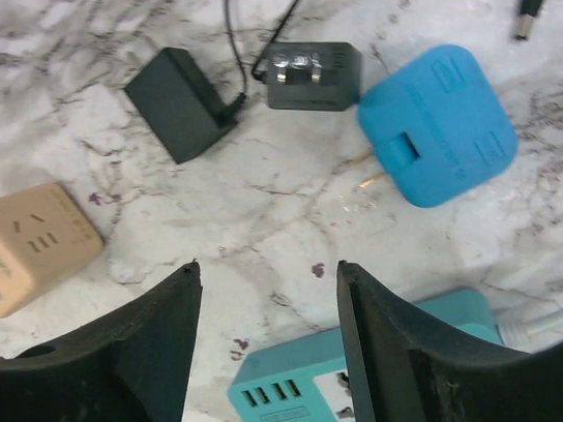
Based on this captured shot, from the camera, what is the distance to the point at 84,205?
0.271 m

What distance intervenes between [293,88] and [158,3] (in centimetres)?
10.8

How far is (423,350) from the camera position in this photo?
0.069m

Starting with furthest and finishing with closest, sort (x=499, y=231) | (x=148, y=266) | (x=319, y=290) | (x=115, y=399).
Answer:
(x=148, y=266) → (x=319, y=290) → (x=499, y=231) → (x=115, y=399)

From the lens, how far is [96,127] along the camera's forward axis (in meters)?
0.251

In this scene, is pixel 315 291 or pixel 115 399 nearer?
pixel 115 399

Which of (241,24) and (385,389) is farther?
(241,24)

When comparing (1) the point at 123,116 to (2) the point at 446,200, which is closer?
(2) the point at 446,200

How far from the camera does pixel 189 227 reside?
9.99 inches

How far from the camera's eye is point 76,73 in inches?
9.58

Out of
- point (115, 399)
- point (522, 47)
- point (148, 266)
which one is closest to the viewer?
point (115, 399)

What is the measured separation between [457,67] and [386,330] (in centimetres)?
13.7

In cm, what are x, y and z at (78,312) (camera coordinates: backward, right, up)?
(-30.3, -15.3, -7.7)

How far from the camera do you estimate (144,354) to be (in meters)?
0.083

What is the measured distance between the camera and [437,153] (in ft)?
0.614

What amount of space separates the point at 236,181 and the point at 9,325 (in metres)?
0.243

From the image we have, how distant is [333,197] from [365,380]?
0.461 feet

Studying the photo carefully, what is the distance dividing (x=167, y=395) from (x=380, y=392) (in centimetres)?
5.3

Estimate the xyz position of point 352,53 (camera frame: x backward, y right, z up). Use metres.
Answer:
(-0.158, 0.027, 0.061)

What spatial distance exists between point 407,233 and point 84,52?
211mm

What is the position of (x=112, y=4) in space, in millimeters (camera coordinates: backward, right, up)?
(-224, -93, 113)

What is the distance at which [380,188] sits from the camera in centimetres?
21.5

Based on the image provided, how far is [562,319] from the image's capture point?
0.687ft
